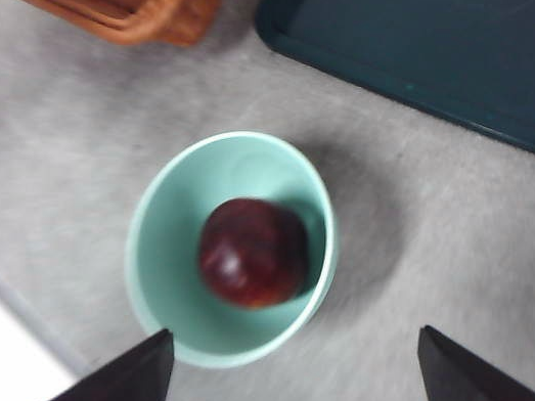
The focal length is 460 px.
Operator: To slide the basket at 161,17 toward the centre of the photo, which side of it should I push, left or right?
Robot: Left.
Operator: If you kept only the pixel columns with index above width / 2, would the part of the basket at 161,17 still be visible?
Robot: No.
